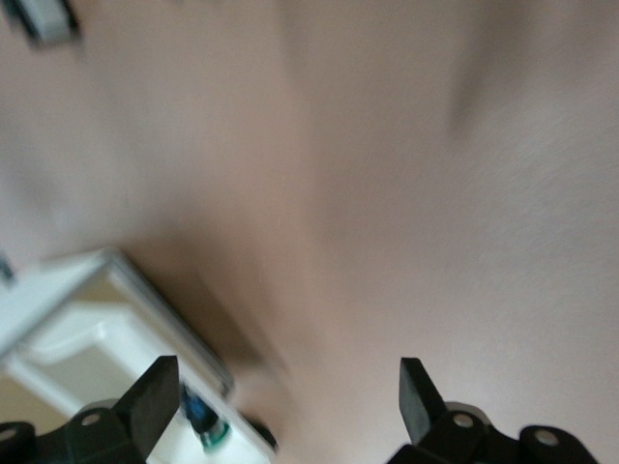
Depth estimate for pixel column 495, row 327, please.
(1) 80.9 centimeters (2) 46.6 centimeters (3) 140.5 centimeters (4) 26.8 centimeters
(4) 26.8 centimeters
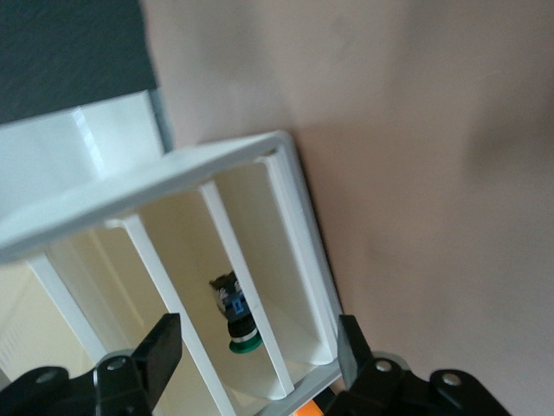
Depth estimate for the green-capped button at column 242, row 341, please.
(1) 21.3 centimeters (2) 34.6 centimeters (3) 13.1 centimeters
(2) 34.6 centimeters
